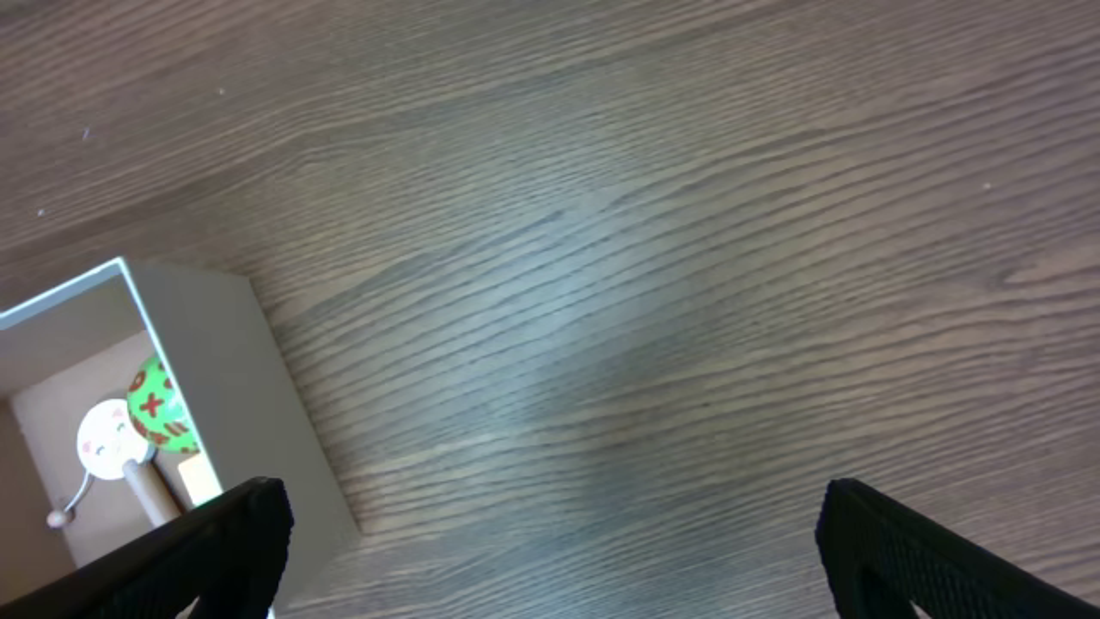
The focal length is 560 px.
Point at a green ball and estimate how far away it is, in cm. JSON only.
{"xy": [158, 418], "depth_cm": 29.8}
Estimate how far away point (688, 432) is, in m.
0.344
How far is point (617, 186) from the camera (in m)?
0.353
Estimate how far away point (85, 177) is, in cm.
37.8
